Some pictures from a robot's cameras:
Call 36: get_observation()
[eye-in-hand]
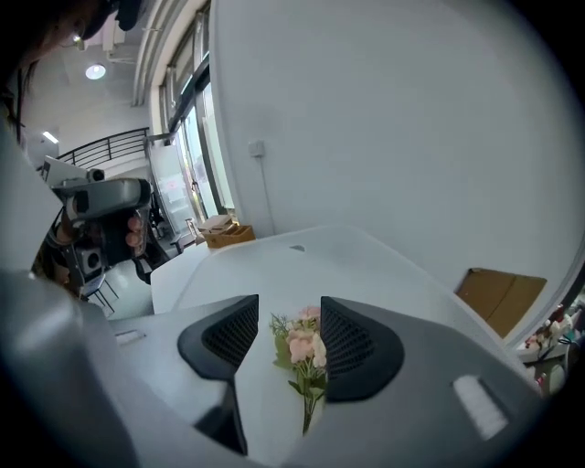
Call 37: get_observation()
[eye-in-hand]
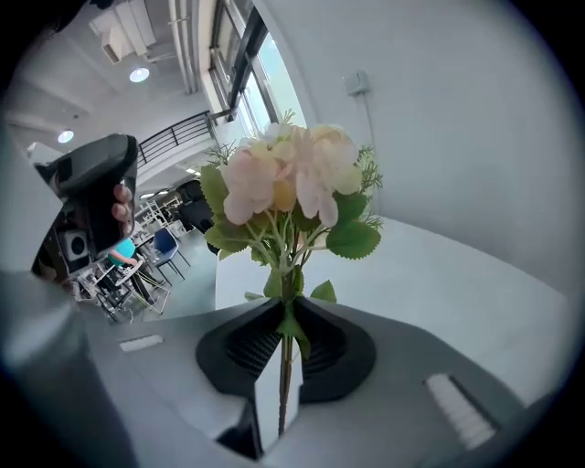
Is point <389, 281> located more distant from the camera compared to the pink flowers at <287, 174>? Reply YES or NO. YES.
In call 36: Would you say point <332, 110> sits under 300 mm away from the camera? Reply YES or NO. NO.
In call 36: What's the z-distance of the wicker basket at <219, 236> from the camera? I'd estimate 692 mm.
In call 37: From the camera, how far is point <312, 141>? It's roughly 93 mm from the lens.
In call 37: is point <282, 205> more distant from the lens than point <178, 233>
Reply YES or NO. NO.
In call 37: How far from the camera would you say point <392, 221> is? 384 mm from the camera.
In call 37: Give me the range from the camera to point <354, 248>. I'd say 107 mm.
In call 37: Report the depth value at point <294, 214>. Roughly 103 mm.
